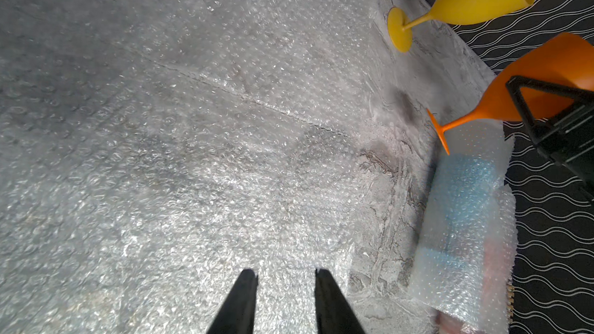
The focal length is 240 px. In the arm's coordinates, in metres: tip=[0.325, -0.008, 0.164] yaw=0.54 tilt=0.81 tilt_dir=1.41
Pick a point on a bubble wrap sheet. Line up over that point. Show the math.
Bubble wrap sheet: at (189, 128)
Where the gripper would land: (195, 226)
Error right in the picture: about -0.010 m
Error up in the picture: about 0.085 m
Picture right, in the arm's axes = (cos(yaw), sin(yaw)) = (cos(0.54), sin(0.54)) = (0.858, 0.514)
Picture up, in the arm's axes = (-sin(yaw), cos(yaw)) = (-0.514, 0.858)
Move = error right * picture right + error up * picture up = -0.010 * (0.858, 0.514) + 0.085 * (-0.514, 0.858) = (-0.052, 0.068) m
New position = tip + move = (0.325, -0.008) + (-0.052, 0.068) = (0.273, 0.060) m
Distance to move = sqrt((-0.052)^2 + 0.068^2) = 0.086 m
Lined up already (within 0.02 m)? 0.086 >= 0.02, so no
